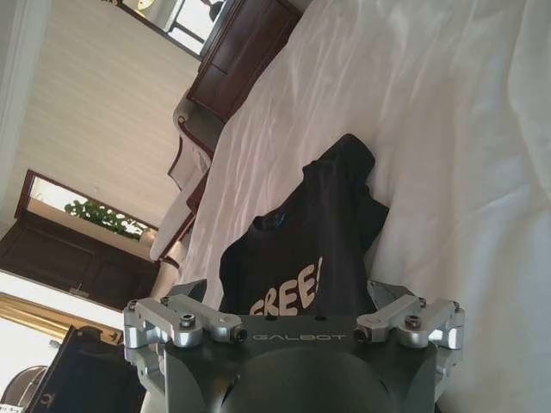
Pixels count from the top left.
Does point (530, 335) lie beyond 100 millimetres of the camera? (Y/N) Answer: Y
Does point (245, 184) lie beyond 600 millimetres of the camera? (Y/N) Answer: Y
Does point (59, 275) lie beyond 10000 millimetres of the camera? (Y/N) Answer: N
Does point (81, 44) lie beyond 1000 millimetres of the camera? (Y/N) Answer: Y
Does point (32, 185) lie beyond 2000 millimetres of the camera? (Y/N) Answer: Y
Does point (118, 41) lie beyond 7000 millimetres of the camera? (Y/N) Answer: N
